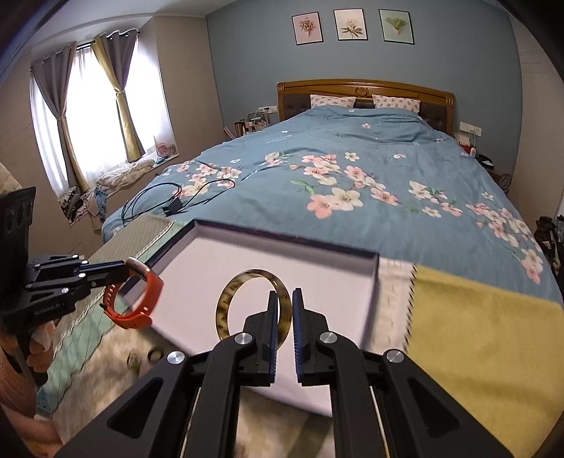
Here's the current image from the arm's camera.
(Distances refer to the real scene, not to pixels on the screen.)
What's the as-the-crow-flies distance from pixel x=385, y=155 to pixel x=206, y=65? Around 103.3 inches
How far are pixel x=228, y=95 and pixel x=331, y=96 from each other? Around 55.5 inches
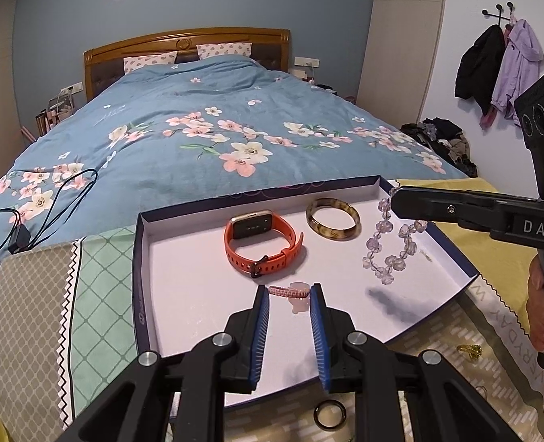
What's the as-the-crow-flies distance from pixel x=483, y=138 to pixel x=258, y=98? Around 58.1 inches
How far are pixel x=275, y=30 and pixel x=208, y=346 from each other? Around 92.8 inches
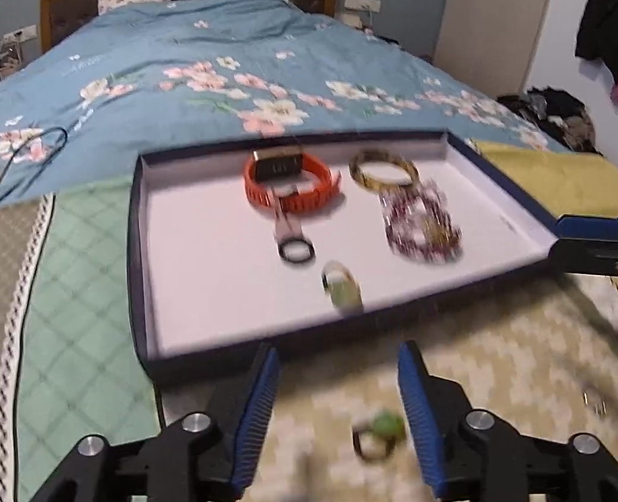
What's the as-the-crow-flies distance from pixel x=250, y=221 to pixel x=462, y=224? Around 6.5 inches
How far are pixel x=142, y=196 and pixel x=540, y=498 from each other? Around 12.1 inches
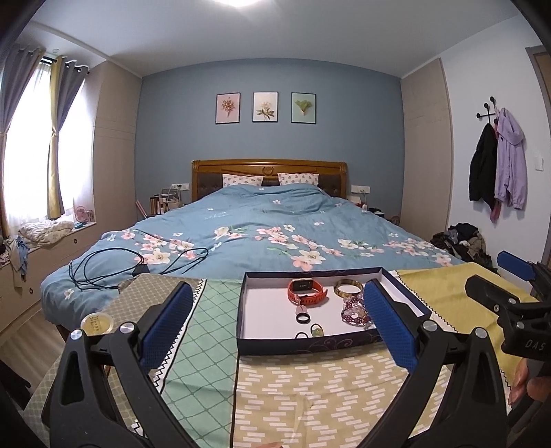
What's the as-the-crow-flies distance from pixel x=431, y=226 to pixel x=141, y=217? Around 142.4 inches
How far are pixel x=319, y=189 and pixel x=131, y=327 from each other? Around 84.9 inches
